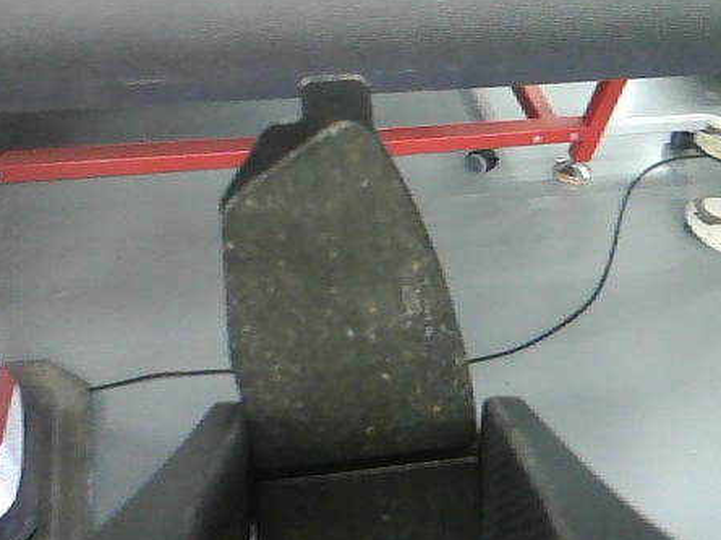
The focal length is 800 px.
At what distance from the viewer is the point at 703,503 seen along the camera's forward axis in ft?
4.42

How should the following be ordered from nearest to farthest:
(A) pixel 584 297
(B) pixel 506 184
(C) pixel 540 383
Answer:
(C) pixel 540 383, (A) pixel 584 297, (B) pixel 506 184

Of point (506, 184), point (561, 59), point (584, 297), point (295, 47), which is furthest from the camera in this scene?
point (506, 184)

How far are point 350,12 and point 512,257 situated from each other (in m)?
1.07

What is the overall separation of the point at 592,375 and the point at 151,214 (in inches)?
36.23

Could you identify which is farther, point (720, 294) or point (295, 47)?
point (720, 294)

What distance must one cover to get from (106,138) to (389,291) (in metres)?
1.76

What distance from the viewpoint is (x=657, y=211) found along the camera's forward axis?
5.865 feet

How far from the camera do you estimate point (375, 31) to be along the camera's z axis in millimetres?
640

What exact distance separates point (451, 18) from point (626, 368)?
3.343 ft

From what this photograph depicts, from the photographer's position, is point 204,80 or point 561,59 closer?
point 204,80

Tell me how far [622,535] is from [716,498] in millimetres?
1445

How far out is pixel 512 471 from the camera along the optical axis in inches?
3.88

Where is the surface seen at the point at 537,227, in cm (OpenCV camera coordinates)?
(37.9, -9.0, 171.7)

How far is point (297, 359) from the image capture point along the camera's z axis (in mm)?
111

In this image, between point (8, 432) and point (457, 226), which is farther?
point (457, 226)

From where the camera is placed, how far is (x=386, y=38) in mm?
638

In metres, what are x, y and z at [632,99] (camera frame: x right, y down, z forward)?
(0.686, -0.430, 2.017)

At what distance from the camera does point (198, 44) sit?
0.61 meters

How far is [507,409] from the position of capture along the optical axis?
112mm

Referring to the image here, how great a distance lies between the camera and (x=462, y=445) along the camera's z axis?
11.5 cm

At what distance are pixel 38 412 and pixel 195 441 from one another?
4.205 feet

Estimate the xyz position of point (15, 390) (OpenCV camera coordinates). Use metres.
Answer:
(-0.502, 0.174, 1.178)
